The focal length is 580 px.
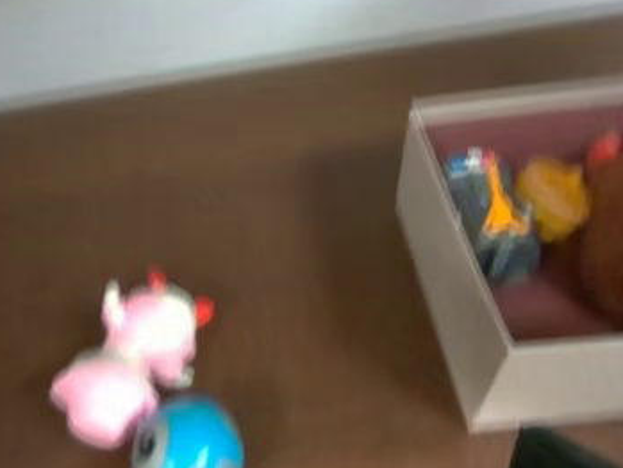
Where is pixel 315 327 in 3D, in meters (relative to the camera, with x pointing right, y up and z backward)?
(0.002, -0.064, -0.396)

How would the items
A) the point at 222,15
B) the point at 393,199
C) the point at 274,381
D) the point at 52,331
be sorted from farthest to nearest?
the point at 222,15 > the point at 393,199 > the point at 52,331 > the point at 274,381

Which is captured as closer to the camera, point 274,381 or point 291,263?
point 274,381

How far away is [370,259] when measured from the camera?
1.426 ft

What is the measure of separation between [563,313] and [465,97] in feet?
0.799

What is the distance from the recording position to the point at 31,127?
1.813ft

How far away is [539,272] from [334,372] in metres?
0.163

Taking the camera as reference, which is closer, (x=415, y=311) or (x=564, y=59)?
(x=415, y=311)

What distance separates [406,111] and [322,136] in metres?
0.083

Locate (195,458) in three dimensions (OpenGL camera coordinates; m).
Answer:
(-0.057, -0.111, -0.278)

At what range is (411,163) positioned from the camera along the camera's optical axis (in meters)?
0.413

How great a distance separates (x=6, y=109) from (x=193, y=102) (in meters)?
0.201

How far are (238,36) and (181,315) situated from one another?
34.7 cm

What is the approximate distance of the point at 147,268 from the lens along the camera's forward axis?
43.1 centimetres

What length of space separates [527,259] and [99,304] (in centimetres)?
29.1

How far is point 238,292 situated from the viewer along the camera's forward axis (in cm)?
41.6

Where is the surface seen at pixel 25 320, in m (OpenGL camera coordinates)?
(-0.209, -0.063, -0.400)

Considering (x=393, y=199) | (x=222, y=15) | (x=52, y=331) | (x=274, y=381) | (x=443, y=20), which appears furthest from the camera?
(x=443, y=20)

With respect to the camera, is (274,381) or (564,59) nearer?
(274,381)

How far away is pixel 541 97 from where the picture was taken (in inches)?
16.14

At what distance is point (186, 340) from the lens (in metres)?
0.358

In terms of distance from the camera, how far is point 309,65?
23.91 inches

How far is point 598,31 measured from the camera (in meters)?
0.633
